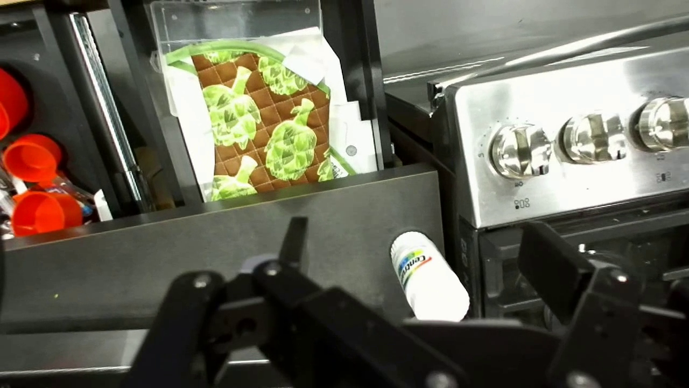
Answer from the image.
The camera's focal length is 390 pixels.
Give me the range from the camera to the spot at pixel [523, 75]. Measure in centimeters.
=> ~35.6 cm
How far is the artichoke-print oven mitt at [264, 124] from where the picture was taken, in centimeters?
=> ~46.1 cm
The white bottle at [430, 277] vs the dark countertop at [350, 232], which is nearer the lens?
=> the white bottle
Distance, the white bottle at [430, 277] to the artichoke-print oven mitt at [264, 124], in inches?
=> ~10.0 in
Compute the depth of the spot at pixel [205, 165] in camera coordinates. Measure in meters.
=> ~0.476 m
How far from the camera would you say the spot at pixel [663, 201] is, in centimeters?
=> ~37.4 cm
